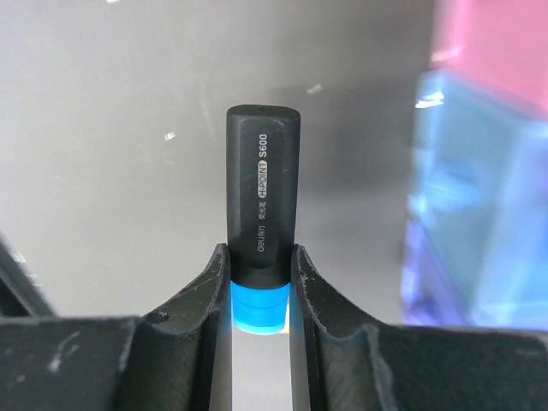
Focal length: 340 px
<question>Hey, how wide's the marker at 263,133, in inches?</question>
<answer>1.0in, roughly.</answer>
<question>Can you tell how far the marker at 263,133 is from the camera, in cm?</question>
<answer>The depth is 11.0cm.</answer>
